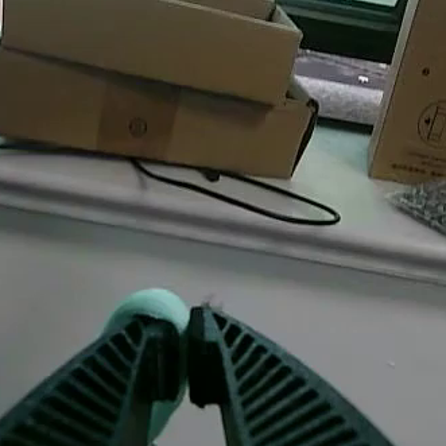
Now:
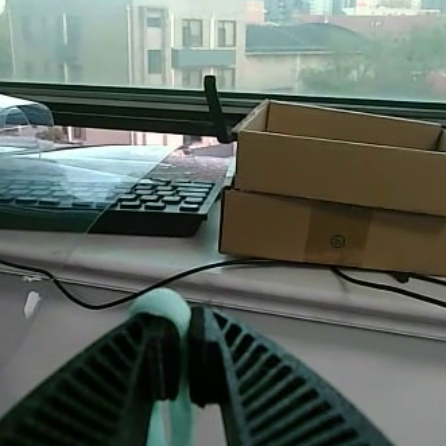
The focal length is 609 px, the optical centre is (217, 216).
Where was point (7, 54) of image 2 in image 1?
out of view
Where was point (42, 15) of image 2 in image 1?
out of view
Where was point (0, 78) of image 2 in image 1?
out of view
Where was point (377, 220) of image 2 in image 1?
[187, 104]
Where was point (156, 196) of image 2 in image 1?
out of view
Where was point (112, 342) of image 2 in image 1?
on the gripper
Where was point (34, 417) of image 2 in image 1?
on the gripper
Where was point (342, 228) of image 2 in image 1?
[145, 111]
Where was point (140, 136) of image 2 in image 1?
out of view
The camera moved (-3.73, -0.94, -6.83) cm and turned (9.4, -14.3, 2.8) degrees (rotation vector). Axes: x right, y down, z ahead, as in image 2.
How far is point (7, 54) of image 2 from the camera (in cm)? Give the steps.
In image 1: out of view, so can't triangulate
Estimated depth ≈ 73.5 cm
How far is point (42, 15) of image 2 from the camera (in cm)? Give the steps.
In image 1: out of view, so can't triangulate
Estimated depth ≈ 70.0 cm
